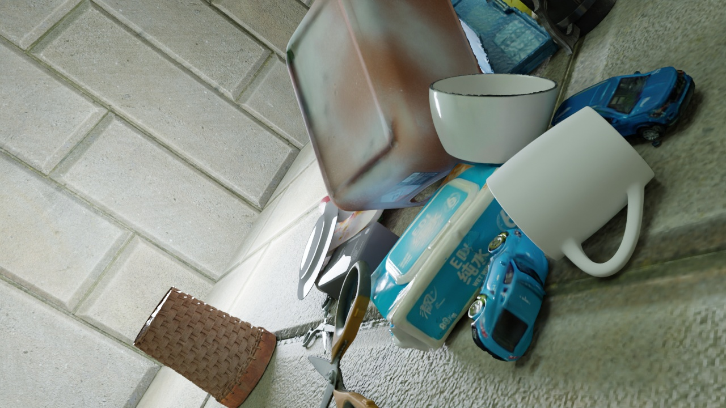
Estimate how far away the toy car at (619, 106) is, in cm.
42.1
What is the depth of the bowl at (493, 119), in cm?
49.2
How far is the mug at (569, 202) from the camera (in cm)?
37.1
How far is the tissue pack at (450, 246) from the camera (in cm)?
50.6
